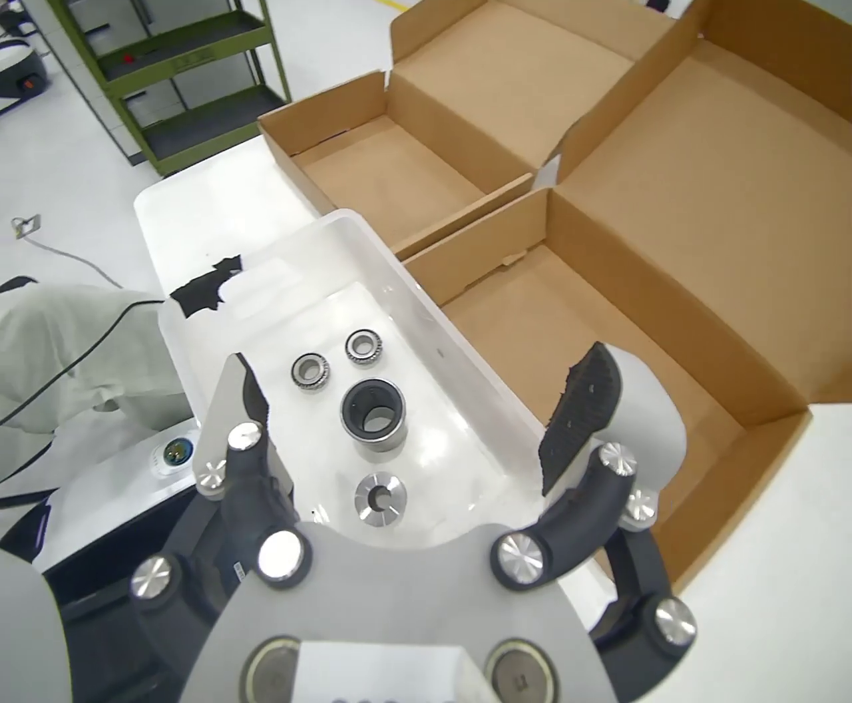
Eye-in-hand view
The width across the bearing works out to 0.038 m.
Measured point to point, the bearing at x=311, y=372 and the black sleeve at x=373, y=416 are 0.085 m apart.
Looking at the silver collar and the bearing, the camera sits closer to the silver collar.
